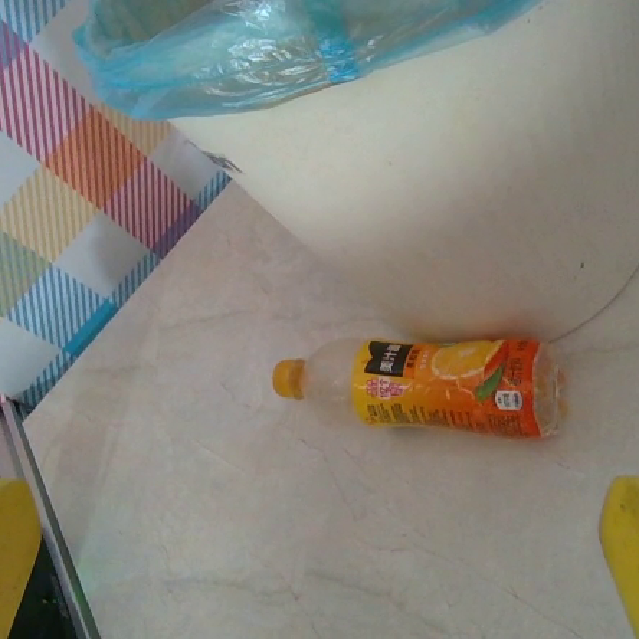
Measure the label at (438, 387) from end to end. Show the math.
Real size ≈ 11.5 cm
Endpoints: (353, 387), (533, 387)
Size in the image = 533 - 353 = 180 px
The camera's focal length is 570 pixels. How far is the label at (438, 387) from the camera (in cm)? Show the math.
Distance = focal length · real size / size in the image = 570 · 11.5 / 180 = 36.4 cm
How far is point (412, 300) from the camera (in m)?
0.350
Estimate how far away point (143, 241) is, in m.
0.745
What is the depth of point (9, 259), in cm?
65.7
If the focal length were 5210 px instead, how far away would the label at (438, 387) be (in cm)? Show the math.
Distance = focal length · real size / size in the image = 5210 · 11.5 / 180 = 332.9 cm
